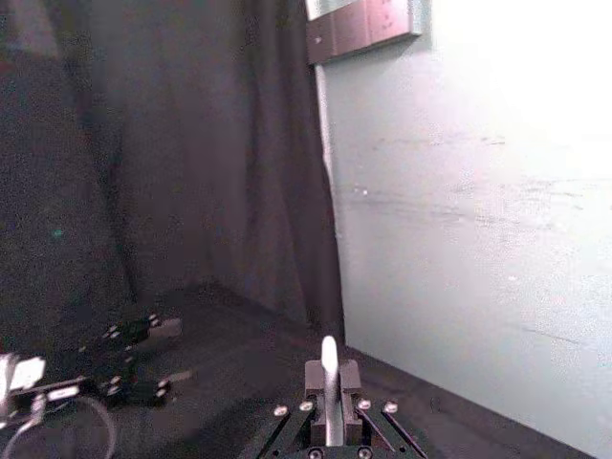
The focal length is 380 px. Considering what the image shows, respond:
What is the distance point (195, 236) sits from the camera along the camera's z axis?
876mm

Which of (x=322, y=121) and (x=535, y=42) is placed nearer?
(x=535, y=42)

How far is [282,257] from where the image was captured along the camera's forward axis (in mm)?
952

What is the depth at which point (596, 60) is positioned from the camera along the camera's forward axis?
51.3 cm

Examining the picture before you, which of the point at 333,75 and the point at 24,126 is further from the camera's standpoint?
the point at 333,75

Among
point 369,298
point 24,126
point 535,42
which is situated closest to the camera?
point 535,42

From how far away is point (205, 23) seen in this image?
0.77 m

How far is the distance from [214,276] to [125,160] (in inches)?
13.13

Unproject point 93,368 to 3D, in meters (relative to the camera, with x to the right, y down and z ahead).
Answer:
(-0.204, 0.133, 0.359)

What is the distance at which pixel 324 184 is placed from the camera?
2.965ft

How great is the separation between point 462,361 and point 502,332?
122 mm

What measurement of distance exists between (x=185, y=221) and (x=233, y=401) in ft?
1.60

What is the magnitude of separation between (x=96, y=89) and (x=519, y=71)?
0.74m

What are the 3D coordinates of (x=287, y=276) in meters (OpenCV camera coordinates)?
(-0.046, 0.120, 0.965)

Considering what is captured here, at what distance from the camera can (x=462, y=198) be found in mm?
700

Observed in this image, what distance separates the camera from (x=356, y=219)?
906mm

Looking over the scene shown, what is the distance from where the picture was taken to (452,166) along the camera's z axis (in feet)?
2.29

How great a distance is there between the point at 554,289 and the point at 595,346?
0.341 ft

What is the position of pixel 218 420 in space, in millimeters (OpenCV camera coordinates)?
(-103, 226, 443)

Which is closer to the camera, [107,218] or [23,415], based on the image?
[23,415]

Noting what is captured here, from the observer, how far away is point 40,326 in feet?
2.40

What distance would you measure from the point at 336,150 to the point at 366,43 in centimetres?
25.1

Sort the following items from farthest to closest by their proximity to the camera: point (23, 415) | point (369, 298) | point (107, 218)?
point (369, 298) > point (107, 218) > point (23, 415)
